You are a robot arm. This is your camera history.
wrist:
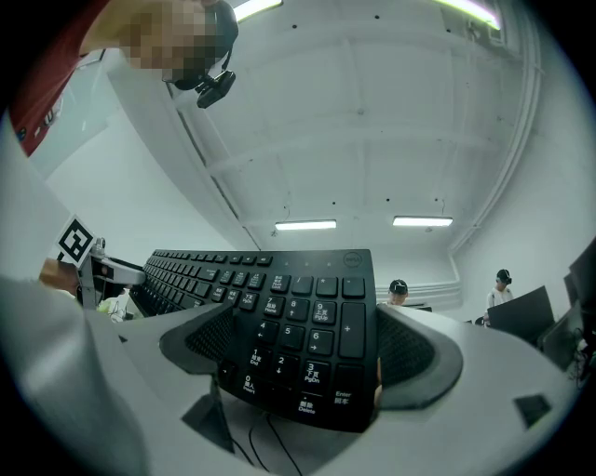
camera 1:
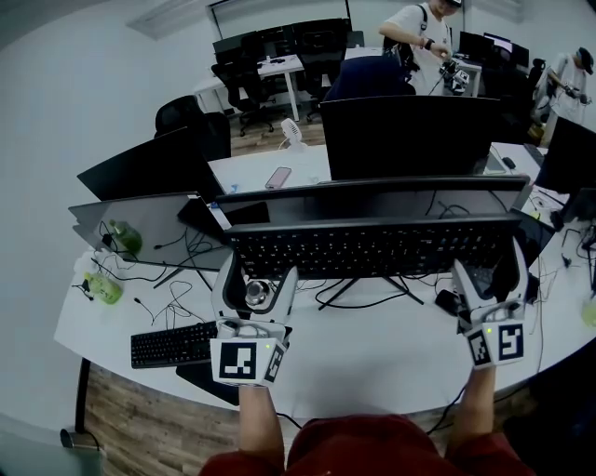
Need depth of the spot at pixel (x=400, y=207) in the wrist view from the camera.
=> 251 centimeters.
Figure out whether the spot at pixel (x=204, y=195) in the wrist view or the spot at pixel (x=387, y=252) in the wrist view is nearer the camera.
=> The spot at pixel (x=204, y=195) in the wrist view.
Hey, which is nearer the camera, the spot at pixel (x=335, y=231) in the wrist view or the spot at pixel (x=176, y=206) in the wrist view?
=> The spot at pixel (x=176, y=206) in the wrist view.
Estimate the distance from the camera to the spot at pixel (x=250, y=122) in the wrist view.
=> 184 centimeters.
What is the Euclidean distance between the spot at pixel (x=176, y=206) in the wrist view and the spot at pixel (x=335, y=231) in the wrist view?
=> 326 centimeters.
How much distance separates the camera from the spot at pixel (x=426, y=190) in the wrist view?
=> 206 centimeters.
